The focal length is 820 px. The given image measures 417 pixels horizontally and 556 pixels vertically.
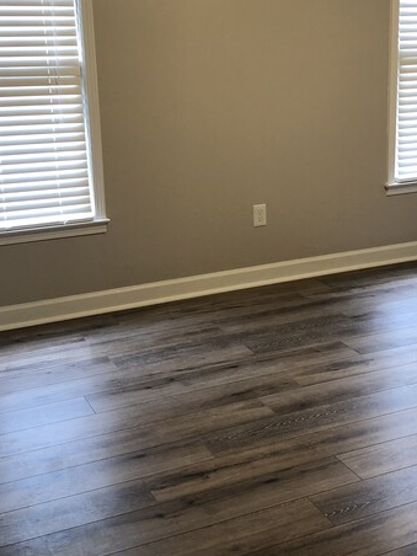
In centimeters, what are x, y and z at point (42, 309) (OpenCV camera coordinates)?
(-85, 16, 427)

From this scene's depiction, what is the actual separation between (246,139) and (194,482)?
2259 millimetres

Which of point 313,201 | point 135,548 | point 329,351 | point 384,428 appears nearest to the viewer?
point 135,548

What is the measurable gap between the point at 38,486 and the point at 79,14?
229 cm

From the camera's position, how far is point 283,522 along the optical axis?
2524mm

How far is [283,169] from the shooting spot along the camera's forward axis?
15.1 ft

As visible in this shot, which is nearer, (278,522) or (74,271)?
(278,522)

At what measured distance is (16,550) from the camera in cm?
246

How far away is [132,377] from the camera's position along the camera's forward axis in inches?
141

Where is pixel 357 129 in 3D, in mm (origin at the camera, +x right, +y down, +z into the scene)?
(873, -870, 4732)

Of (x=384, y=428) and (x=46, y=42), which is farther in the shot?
(x=46, y=42)

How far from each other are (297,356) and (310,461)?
93 centimetres

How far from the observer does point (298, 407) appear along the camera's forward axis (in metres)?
3.24

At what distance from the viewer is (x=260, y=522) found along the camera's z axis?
253 centimetres

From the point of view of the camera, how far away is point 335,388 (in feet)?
11.1

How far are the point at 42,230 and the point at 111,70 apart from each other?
2.87 ft

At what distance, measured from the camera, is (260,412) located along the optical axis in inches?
127

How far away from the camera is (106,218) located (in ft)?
14.1

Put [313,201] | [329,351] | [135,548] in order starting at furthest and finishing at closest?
[313,201], [329,351], [135,548]

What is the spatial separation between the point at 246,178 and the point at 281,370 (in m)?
1.36

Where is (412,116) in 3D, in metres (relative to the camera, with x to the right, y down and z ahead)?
(1.24, -0.98, 4.88)

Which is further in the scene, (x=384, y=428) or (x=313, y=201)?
(x=313, y=201)

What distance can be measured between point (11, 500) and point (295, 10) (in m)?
2.97
